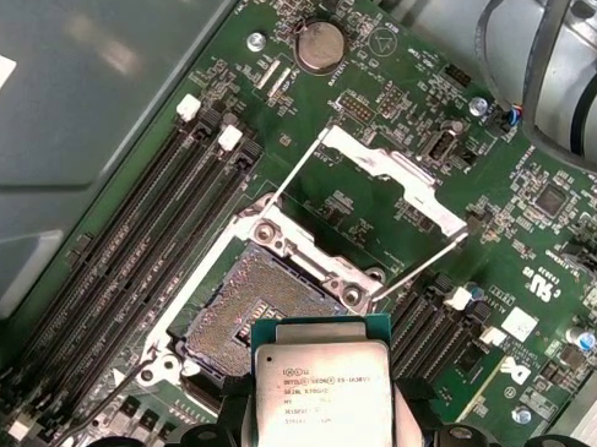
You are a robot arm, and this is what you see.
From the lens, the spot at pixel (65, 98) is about 13.6 cm away.
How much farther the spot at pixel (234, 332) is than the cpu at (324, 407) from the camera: 6.9 cm.
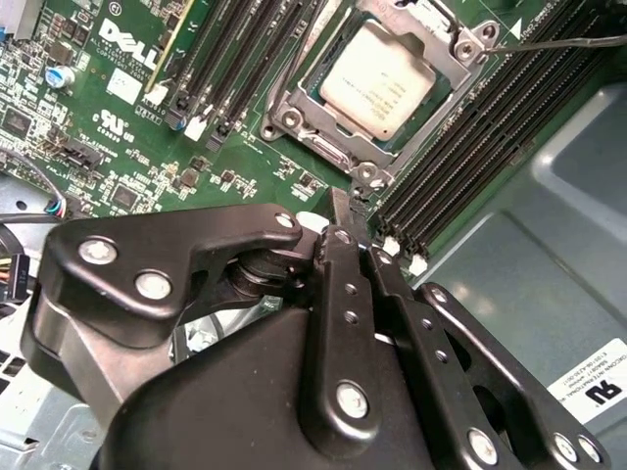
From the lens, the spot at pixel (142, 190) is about 20.4 cm away.
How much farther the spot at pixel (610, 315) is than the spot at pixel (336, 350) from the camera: 5.9 cm.
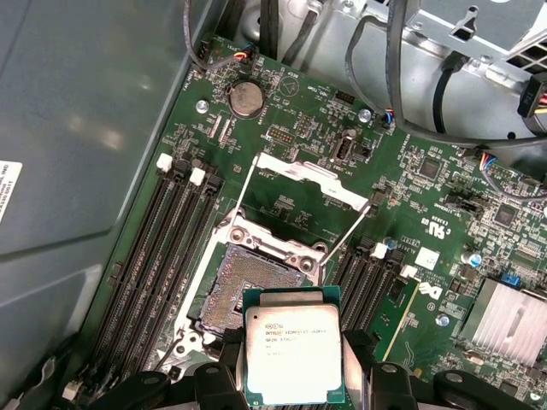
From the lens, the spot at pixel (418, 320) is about 21.7 cm away.
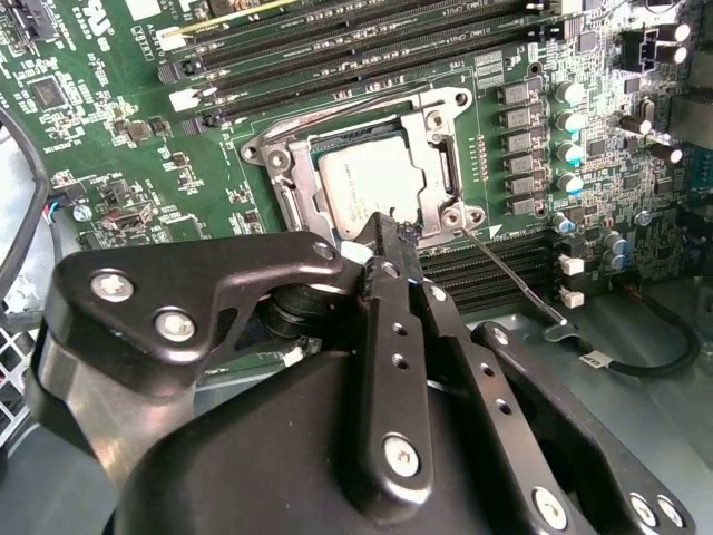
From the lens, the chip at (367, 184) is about 19.6 cm away.
